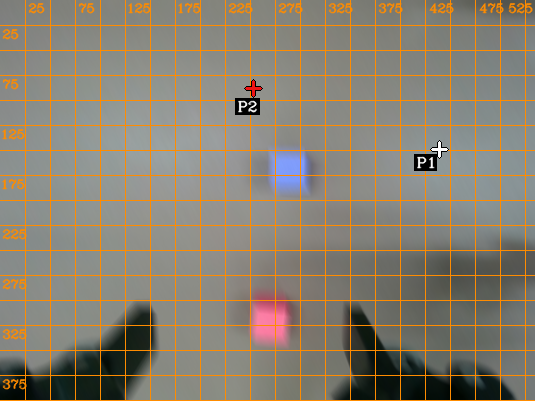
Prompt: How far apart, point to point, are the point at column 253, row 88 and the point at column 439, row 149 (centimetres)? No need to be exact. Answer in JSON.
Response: {"result_cm": 36}

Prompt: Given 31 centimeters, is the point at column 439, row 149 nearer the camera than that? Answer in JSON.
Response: {"result": false}

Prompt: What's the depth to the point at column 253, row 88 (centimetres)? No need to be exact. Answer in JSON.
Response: {"result_cm": 59}

